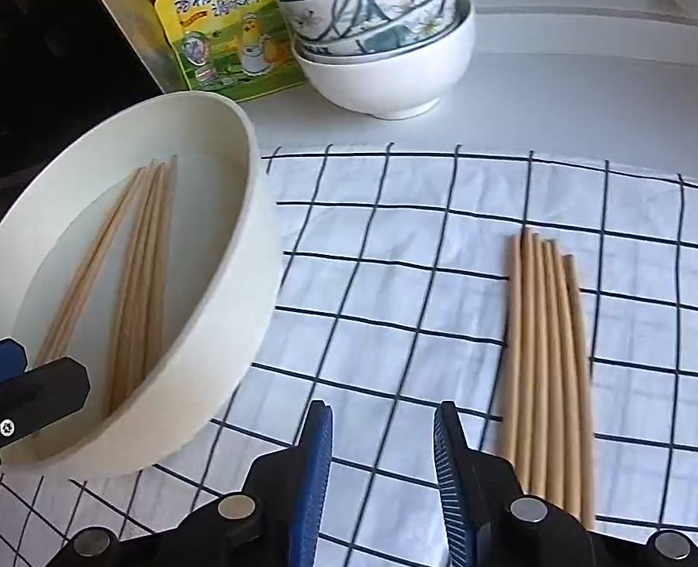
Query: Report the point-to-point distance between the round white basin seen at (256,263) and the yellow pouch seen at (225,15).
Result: 29 cm
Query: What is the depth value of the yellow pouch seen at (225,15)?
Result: 39 cm
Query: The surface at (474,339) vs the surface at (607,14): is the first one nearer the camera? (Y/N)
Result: Y
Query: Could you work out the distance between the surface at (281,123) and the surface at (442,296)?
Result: 23 cm
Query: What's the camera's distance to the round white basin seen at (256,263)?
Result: 24 cm
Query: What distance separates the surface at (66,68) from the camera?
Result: 39 cm
